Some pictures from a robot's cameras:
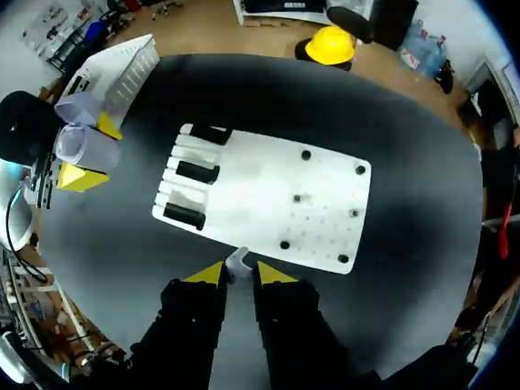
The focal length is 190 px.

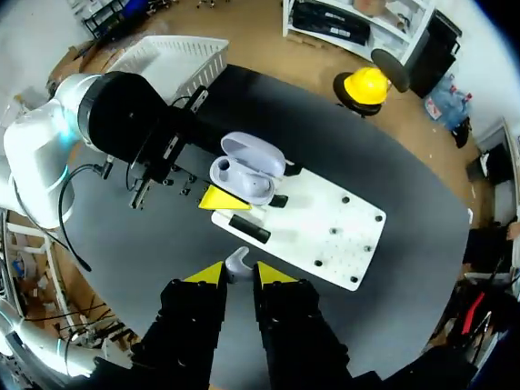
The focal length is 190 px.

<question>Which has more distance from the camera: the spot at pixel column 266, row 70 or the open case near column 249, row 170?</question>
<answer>The spot at pixel column 266, row 70.</answer>
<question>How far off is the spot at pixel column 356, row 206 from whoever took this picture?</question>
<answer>About 0.324 m.</answer>
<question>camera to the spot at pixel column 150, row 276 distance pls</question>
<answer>About 0.307 m.</answer>
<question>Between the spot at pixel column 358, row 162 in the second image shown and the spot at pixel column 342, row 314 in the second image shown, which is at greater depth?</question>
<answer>The spot at pixel column 358, row 162 in the second image shown.</answer>
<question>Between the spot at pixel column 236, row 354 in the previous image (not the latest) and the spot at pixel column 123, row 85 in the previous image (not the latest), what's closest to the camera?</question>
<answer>The spot at pixel column 236, row 354 in the previous image (not the latest).</answer>
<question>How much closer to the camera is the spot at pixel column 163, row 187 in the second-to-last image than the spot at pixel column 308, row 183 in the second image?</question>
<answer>0.069 m.</answer>
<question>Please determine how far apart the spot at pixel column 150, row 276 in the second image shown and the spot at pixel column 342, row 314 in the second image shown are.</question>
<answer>About 0.377 m.</answer>
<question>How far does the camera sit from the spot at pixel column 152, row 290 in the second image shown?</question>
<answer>About 0.300 m.</answer>
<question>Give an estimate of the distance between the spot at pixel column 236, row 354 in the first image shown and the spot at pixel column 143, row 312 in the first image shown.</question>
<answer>About 0.171 m.</answer>
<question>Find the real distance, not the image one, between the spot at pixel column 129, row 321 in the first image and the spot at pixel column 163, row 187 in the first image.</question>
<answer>About 0.264 m.</answer>
